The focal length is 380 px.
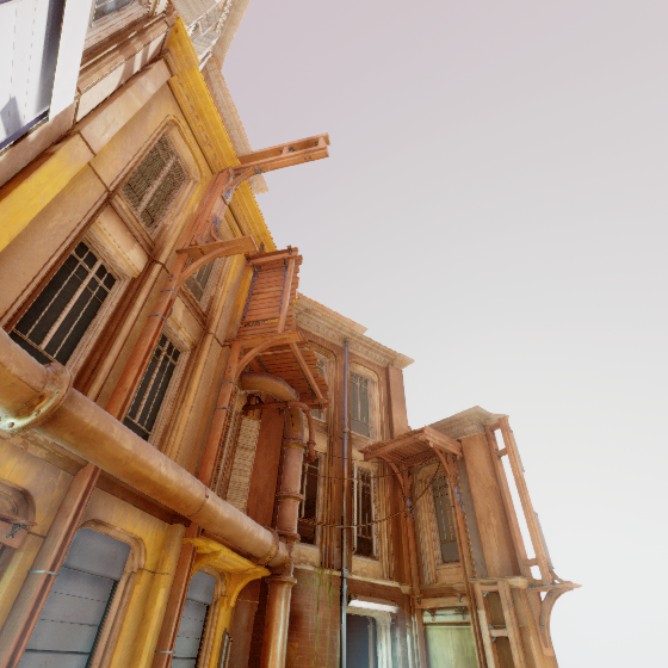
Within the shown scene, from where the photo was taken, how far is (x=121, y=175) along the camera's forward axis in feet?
21.3

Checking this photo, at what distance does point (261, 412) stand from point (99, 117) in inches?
325

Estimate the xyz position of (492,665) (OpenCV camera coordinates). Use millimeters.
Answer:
(3568, 7525, 9229)

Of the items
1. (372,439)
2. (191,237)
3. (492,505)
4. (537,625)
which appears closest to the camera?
(191,237)

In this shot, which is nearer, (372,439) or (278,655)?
(278,655)

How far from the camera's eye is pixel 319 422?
13.2 meters

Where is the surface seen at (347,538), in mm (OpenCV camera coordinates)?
(357, 5912, 11395)

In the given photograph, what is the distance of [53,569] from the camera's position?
4.41 meters

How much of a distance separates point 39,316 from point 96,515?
2905 mm

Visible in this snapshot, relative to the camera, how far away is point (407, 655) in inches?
419

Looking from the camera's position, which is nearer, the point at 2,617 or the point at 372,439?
the point at 2,617

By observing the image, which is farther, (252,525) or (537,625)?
(537,625)

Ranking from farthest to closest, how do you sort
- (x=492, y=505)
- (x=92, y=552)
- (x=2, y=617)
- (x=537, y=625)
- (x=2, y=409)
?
(x=492, y=505)
(x=537, y=625)
(x=92, y=552)
(x=2, y=617)
(x=2, y=409)

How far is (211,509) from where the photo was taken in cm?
616

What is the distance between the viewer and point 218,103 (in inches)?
611

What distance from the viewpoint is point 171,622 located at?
602 cm

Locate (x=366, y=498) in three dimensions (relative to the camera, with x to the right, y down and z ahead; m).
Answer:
(1.15, 5.97, 14.32)

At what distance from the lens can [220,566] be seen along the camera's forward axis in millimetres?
7973

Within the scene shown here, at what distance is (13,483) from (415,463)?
457 inches

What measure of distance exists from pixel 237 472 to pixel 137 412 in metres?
3.67

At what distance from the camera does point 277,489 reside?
35.3ft

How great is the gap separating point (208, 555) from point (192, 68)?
33.8 ft

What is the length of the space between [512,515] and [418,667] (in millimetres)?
4623
